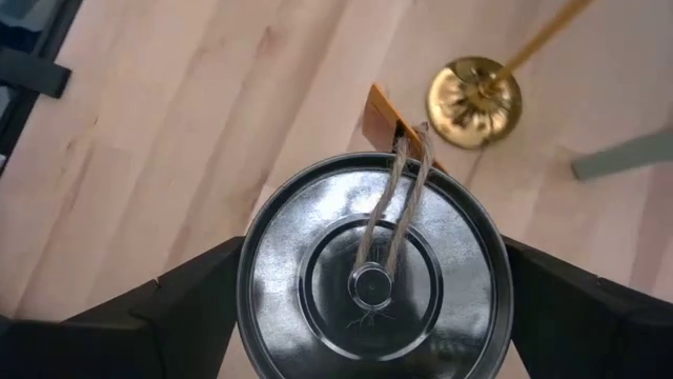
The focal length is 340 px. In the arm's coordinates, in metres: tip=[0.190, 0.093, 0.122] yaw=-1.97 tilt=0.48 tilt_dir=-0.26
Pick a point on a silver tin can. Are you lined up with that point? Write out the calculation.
Silver tin can: pixel (374, 275)
Going straight down, the gripper lands at: (367, 251)
Error right in the image ≈ 0.001 m
Error up in the image ≈ -0.006 m
Image right, in the arm's axes = (cos(yaw), sin(yaw)) = (cos(-1.97), sin(-1.97)) = (-0.389, -0.921)
Image up, in the arm's axes = (-sin(yaw), cos(yaw)) = (0.921, -0.389)
Move = error right * image right + error up * image up = 0.001 * (-0.389, -0.921) + (-0.006) * (0.921, -0.389) = (-0.006, 0.001) m
New position = tip + move = (0.190, 0.093) + (-0.006, 0.001) = (0.184, 0.094) m
Distance to move = sqrt((-0.006)^2 + 0.001^2) = 0.006 m
Lined up (within 0.02 m)? 0.006 < 0.02, so yes
